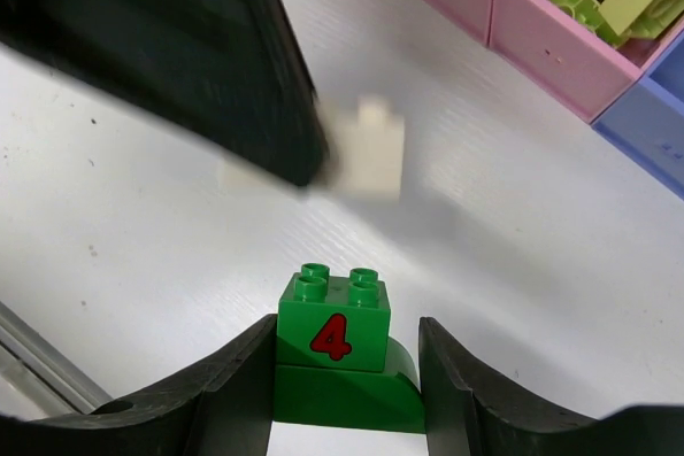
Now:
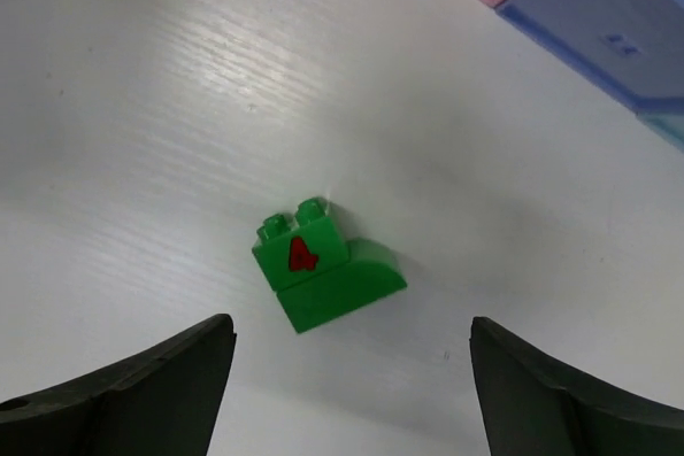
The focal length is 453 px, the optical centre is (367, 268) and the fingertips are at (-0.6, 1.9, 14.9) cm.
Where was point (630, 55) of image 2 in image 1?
[680, 160]
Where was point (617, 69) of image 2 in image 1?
[675, 171]
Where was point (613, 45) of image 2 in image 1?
[667, 152]
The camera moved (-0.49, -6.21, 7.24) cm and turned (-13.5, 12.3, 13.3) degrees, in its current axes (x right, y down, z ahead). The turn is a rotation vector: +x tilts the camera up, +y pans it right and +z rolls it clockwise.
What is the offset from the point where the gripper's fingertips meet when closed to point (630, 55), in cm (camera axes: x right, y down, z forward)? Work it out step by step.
Match in image 1: (680, 160)
Lens distortion: small
Corrected for the turn = (680, 160) rotated by (13.5, -12.3, -13.3) degrees = (533, -2)
Shift in x = 533 - 630 = -97 px
Pixels from centre = 533 - 367 = 166 px
Depth = (focal length × move right - pixels from centre × move ahead) / shift = (453 × (-0.49) - 166 × 7.24) / (-97) = (-221.97 - 1201.84) / (-97) = -1423.81 / (-97) = 14.7 cm
Right of the camera ≈ 8.7 cm
Down from the camera ≈ -7.0 cm
Offset = (right, down, depth) - fingertips = (8.7, -7.0, 14.7) - (-0.6, 1.9, 14.9) = (9.3, -8.9, -0.2) cm
Is that point where the fingertips would close? no
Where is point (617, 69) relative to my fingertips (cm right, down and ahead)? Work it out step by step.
Match in image 1: (675, 171)
Lens distortion: small
Corrected for the turn = (675, 171) rotated by (13.5, -12.3, -13.3) degrees = (530, 11)
Shift in x = 530 - 617 = -87 px
Pixels from centre = 530 - 367 = 163 px
Depth = (focal length × move right - pixels from centre × move ahead) / shift = (453 × (-0.49) - 163 × 7.24) / (-87) = (-221.97 - 1180.12) / (-87) = -1402.09 / (-87) = 16.1 cm
Right of the camera ≈ 9.0 cm
Down from the camera ≈ -7.2 cm
Offset = (right, down, depth) - fingertips = (9.0, -7.2, 16.1) - (-0.6, 1.9, 14.9) = (9.6, -9.1, 1.2) cm
Is that point where the fingertips would close? no
